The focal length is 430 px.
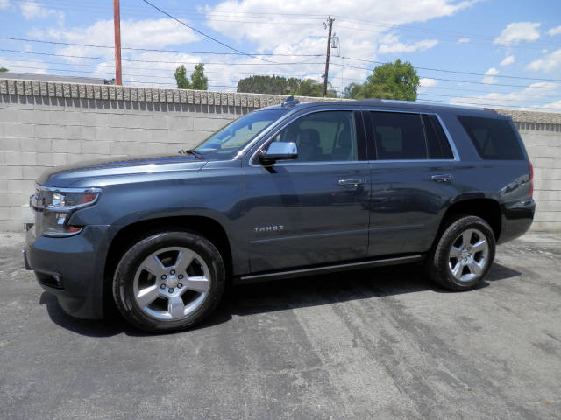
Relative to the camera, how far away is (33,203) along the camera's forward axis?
341 centimetres

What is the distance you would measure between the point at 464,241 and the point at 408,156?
1.13 meters

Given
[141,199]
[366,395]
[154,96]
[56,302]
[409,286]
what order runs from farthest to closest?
1. [154,96]
2. [409,286]
3. [56,302]
4. [141,199]
5. [366,395]

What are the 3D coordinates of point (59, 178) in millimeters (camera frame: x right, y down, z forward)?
(-1635, -236, 3191)

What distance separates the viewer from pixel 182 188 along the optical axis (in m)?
3.27

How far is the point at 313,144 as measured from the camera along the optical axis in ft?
12.4

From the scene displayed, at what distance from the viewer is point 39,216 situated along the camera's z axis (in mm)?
3256

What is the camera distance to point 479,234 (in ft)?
14.9

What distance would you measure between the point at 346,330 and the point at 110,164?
7.53 feet

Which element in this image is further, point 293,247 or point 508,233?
point 508,233

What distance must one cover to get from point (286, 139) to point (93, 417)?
246cm

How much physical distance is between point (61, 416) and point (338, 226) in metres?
2.44

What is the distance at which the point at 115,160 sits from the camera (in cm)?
353

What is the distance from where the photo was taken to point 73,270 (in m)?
3.08

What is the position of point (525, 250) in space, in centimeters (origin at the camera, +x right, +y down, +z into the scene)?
(376, 63, 664)

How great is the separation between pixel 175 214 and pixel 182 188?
0.21m

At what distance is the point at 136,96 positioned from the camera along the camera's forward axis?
267 inches

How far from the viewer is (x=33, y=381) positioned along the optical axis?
8.87 feet

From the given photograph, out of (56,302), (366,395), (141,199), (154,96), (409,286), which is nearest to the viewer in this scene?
(366,395)

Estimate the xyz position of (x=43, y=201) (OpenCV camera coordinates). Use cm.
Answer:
(-177, -6, 323)

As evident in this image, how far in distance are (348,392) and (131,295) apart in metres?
1.69

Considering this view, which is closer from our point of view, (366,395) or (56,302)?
(366,395)
